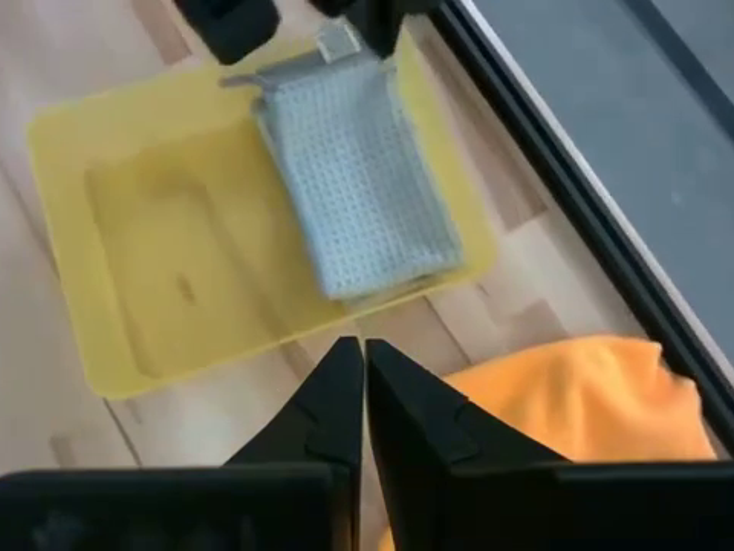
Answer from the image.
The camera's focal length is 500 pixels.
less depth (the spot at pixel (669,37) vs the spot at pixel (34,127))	The spot at pixel (34,127).
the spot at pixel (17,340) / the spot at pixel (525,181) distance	38.9 cm.
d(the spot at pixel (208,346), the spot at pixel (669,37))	169.9 cm.
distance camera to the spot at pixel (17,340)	32.3 cm.
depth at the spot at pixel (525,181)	39.8 cm.
